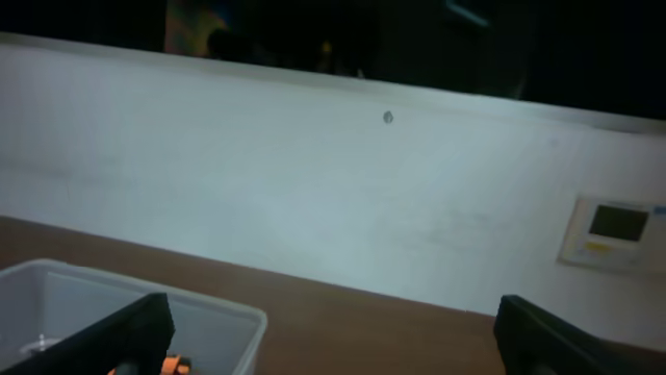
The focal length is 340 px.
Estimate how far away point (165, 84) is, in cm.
65.8
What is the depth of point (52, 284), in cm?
42.6
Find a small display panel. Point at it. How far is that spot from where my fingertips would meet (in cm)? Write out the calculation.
Where the fingertips would meet: at (329, 310), depth ≈ 9.5 cm
Small display panel: at (615, 231), depth ≈ 57.7 cm
Forward = object depth − fingertip depth = 57.7 − 9.5 = 48.2 cm
Right of the fingertips ≈ 49.4 cm
Down from the fingertips ≈ 4.4 cm
Distance = √(forward² + right² + down²) = √(48.2² + 49.4² + 4.4²) = 69.2 cm
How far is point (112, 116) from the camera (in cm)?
68.4
